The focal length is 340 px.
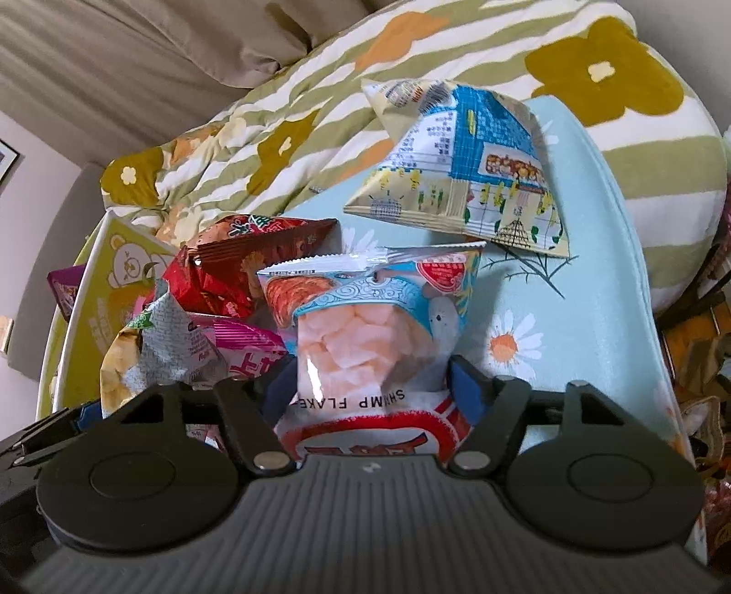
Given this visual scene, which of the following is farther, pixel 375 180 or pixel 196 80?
pixel 196 80

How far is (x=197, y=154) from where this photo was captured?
38.60 inches

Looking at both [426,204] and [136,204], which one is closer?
[426,204]

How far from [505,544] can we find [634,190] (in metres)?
0.446

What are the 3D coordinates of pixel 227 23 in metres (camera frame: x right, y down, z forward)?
(-0.507, -0.931, 0.867)

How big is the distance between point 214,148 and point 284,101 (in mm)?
275

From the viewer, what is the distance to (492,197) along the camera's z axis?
0.157m

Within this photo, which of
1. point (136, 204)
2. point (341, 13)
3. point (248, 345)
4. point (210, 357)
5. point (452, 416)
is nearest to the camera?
point (452, 416)

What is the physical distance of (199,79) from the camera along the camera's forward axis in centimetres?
109.1

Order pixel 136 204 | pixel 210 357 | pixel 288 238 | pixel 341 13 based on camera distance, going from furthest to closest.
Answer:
pixel 136 204, pixel 341 13, pixel 288 238, pixel 210 357

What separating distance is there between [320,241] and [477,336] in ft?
0.445

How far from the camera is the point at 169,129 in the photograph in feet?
4.180

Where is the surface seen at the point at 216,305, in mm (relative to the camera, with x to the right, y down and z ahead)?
(-102, 14, 210)

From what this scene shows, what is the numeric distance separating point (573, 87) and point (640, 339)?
470mm

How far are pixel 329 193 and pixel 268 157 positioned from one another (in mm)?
612

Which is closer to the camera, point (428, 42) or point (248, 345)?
point (248, 345)

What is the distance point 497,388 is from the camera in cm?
9.0

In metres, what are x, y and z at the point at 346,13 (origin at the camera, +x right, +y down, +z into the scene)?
(-0.087, -0.985, 0.946)

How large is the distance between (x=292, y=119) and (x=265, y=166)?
5.52 inches

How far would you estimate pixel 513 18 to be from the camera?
1.694ft

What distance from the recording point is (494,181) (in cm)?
15.2

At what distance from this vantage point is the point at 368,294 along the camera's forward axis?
118 mm

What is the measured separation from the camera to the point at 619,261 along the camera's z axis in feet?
0.422
